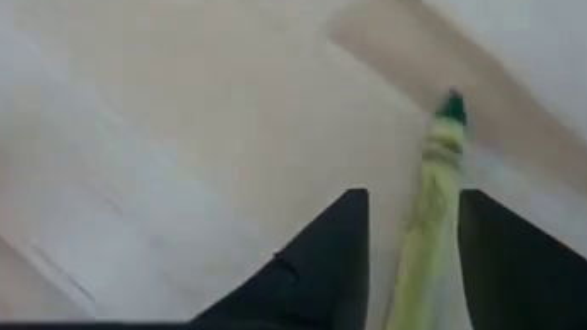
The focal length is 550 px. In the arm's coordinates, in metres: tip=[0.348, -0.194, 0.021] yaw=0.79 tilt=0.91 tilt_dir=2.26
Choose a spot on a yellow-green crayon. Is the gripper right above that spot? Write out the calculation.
Yellow-green crayon: at (416, 259)
Spot straight below the gripper: (414, 234)
Gap right in the picture ≈ 0.000 m
Gap up in the picture ≈ -0.006 m
Picture right, in the arm's axes = (cos(yaw), sin(yaw)) = (cos(0.79), sin(0.79)) = (0.704, 0.710)
Picture up, in the arm's axes = (-sin(yaw), cos(yaw)) = (-0.710, 0.704)
Move = gap right × picture right + gap up × picture up = 0.000 × (0.704, 0.710) + (-0.006) × (-0.710, 0.704) = (0.004, -0.004) m
Goal = tip + move = (0.348, -0.194) + (0.004, -0.004) = (0.352, -0.198) m
Length of the move = √(0.004² + (-0.004)²) = 0.006 m
Lined up (within 0.02 m)? 0.006 < 0.02, so yes
